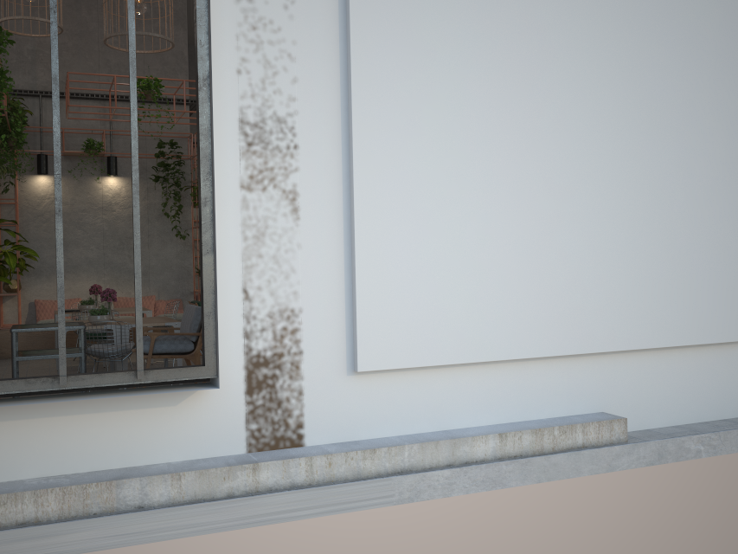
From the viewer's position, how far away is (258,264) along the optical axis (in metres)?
5.38

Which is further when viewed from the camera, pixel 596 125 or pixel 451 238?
pixel 596 125

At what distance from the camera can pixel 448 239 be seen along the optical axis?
5888 millimetres

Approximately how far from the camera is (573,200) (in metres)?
6.34

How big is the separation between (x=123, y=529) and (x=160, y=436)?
2.14 feet

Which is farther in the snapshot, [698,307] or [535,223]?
[698,307]

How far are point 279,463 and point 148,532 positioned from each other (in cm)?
93

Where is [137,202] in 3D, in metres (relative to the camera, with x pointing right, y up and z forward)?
(-1.44, 0.46, 4.74)

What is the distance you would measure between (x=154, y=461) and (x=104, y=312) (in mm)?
4255

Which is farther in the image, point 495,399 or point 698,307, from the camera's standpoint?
point 698,307

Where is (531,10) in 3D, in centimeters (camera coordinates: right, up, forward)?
(131, 214, 616)

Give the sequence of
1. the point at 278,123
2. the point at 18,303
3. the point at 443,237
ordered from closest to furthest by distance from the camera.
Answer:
the point at 278,123, the point at 443,237, the point at 18,303

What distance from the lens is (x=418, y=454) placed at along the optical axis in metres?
5.57

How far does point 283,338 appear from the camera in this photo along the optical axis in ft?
17.9

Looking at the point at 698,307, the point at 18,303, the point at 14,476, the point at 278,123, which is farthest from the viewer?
the point at 18,303

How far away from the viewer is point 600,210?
6.45 meters

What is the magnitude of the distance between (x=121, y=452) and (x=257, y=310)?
130cm

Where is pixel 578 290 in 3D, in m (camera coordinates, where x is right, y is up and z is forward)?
(1.73, -0.11, 6.37)

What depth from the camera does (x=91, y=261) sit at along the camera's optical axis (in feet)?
46.9

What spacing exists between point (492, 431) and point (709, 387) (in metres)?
2.44

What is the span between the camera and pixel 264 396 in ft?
17.7

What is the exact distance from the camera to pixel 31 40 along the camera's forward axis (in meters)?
13.8

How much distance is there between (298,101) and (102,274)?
10.0 m
